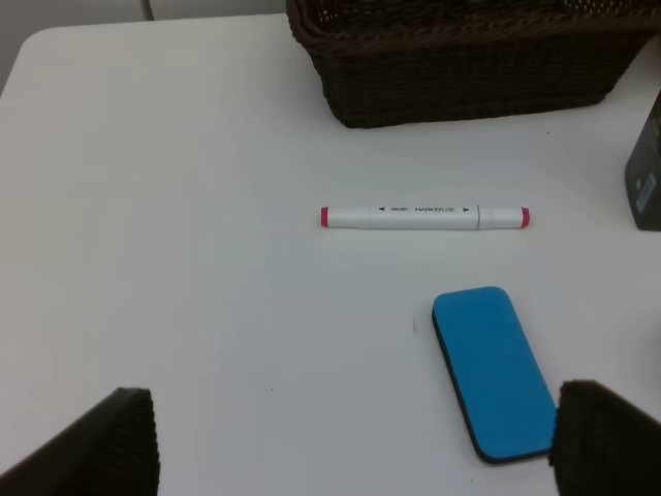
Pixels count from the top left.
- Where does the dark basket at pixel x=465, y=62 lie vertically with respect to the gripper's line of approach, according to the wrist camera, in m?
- 0.023 m up
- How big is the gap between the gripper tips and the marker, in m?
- 0.335 m
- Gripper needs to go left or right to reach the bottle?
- Right
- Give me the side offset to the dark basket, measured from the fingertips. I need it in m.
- 0.093 m to the right
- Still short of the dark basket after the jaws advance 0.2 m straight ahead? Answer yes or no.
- Yes
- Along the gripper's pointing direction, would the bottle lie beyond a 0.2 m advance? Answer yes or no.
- Yes
